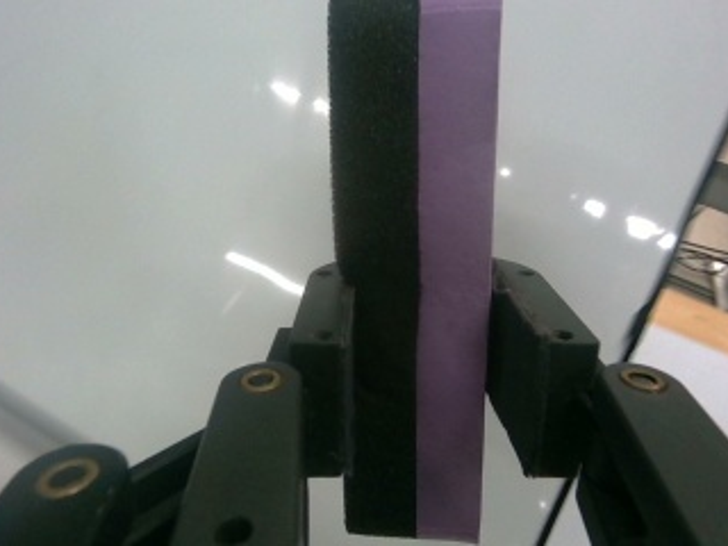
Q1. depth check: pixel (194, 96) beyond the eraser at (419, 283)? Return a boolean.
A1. True

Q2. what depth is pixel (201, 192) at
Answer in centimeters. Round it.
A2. I'd estimate 21 centimeters.

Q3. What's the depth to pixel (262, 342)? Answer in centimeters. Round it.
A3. I'd estimate 20 centimeters.

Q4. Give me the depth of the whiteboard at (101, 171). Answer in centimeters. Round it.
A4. Somewhere near 23 centimeters.

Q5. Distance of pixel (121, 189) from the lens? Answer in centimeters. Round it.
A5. 22 centimeters, roughly.

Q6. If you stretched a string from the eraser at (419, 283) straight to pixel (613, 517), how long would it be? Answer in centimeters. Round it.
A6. roughly 5 centimeters

